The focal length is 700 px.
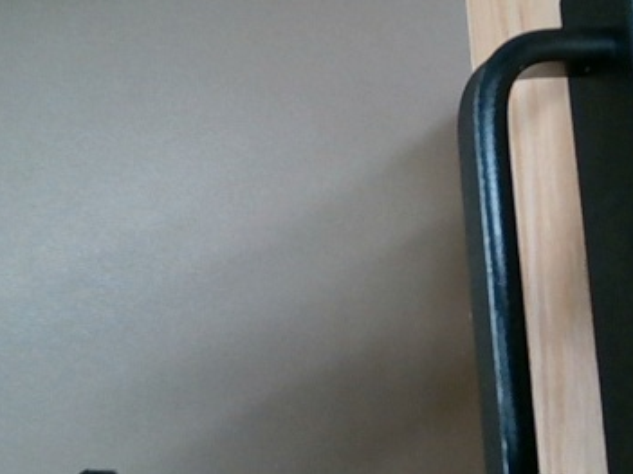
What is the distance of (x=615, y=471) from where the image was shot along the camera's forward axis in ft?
0.500

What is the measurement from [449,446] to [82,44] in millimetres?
296

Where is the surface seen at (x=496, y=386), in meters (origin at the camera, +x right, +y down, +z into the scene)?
(0.034, 0.028, 0.130)

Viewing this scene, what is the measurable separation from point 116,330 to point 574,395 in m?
0.263

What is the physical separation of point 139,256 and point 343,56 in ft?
0.516

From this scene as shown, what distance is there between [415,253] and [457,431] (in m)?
0.103

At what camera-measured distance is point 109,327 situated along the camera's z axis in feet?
1.220

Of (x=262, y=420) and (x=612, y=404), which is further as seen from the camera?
(x=262, y=420)

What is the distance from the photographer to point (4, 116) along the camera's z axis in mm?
373

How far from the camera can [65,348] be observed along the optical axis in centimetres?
36.9

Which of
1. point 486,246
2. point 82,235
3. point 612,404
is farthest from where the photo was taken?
point 82,235

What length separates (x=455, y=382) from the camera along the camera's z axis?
391mm

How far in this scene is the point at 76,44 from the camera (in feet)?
1.245

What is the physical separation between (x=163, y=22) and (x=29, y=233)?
0.434 ft

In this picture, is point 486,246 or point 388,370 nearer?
point 486,246

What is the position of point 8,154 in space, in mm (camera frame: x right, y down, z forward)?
(-158, -43, 372)

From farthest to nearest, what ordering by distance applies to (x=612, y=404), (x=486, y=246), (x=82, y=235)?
1. (x=82, y=235)
2. (x=612, y=404)
3. (x=486, y=246)

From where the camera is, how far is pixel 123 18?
0.383 metres

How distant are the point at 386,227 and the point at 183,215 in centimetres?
11.1

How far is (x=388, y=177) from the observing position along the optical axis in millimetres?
394

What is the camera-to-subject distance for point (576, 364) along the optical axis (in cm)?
16.9

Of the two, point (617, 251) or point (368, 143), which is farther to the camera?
point (368, 143)

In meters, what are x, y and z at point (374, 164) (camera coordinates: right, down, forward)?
(0.033, -0.041, 0.394)
